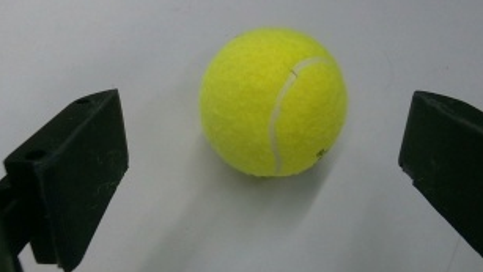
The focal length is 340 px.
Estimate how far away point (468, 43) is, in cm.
25.1
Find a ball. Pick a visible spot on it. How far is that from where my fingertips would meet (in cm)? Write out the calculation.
Where the fingertips would meet: pixel (257, 123), depth ≈ 10.8 cm
Ball: pixel (272, 101), depth ≈ 12.8 cm
Ahead = object depth − fingertip depth = 12.8 − 10.8 = 2.0 cm
Right of the fingertips ≈ 0.7 cm
Down from the fingertips ≈ -0.9 cm
Distance = √(ahead² + right² + down²) = √(2.0² + 0.7² + (-0.9)²) = 2.3 cm
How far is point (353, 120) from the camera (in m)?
0.202
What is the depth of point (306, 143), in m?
0.135
